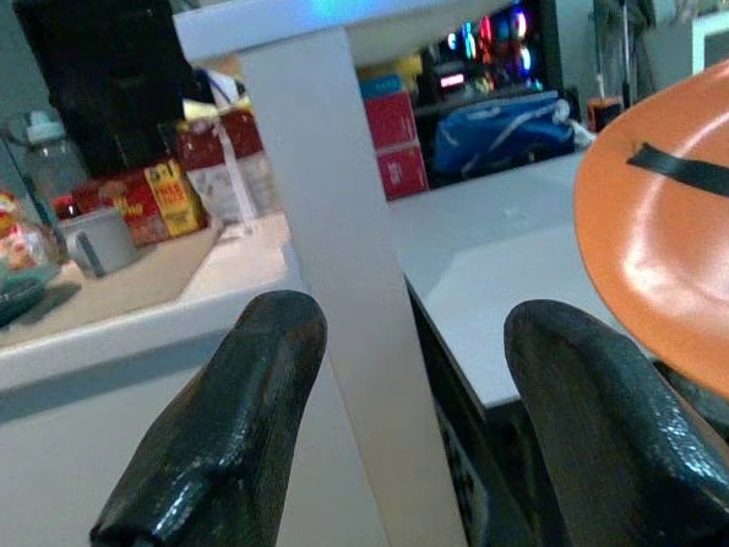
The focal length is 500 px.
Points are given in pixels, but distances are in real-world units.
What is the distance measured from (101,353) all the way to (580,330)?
1.630ft

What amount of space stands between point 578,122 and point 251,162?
793 millimetres

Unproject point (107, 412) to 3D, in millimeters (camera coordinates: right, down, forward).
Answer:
(-264, 143, 520)

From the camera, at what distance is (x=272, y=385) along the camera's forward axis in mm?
70

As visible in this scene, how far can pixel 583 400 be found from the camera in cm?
7.3

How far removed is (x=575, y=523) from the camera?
0.078 metres

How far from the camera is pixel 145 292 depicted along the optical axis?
0.558m

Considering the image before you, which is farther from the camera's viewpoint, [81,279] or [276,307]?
[81,279]

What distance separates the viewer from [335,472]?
0.575 metres

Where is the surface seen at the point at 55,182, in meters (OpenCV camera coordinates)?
(-0.544, -0.161, 0.890)

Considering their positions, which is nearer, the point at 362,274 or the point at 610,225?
the point at 610,225

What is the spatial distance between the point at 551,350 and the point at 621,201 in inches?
8.31

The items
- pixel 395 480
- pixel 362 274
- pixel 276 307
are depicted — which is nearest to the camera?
pixel 276 307

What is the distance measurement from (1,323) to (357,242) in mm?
412

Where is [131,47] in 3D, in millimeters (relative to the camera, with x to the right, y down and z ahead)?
(-422, -410, 909)

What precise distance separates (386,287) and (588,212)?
0.810ft

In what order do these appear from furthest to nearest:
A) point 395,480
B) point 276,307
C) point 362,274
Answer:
point 395,480
point 362,274
point 276,307

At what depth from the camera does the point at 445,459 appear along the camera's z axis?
0.577 metres

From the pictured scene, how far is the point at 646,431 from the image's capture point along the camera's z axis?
6.0 centimetres

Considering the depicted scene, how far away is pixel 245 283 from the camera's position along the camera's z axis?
48.8 cm

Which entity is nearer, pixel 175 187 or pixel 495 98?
pixel 175 187

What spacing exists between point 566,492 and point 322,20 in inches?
15.58

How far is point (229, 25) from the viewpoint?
38.8cm
